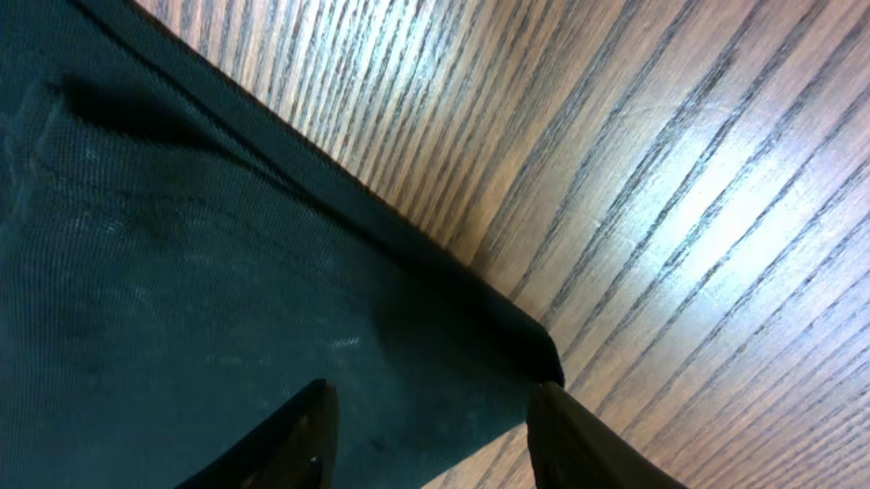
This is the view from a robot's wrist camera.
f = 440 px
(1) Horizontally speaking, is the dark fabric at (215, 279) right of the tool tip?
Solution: no
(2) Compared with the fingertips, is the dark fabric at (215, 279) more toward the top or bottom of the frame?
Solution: Top.
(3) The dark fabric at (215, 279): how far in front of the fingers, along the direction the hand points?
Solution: 3.7 cm.
